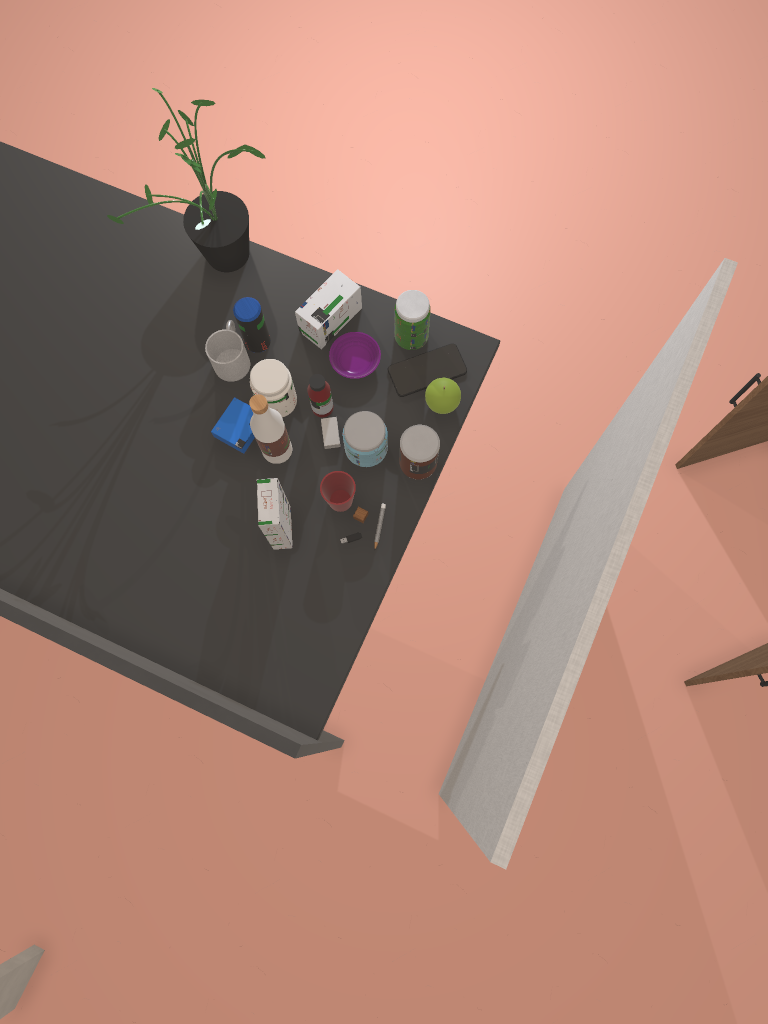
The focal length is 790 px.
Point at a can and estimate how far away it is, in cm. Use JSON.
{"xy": [419, 451], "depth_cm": 145.1}
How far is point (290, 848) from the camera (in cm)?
200.4
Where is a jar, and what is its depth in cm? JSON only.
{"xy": [365, 439], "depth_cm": 147.4}
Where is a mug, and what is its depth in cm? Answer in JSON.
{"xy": [227, 351], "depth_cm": 162.8}
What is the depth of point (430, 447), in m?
1.453
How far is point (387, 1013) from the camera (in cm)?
190.2
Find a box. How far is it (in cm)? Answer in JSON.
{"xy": [235, 426], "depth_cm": 155.4}
